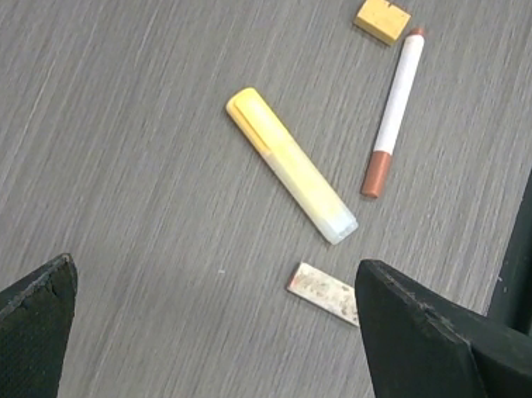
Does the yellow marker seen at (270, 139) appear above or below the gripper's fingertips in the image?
above

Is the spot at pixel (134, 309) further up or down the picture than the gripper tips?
down

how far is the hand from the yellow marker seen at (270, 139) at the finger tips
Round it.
roughly 0.22 metres

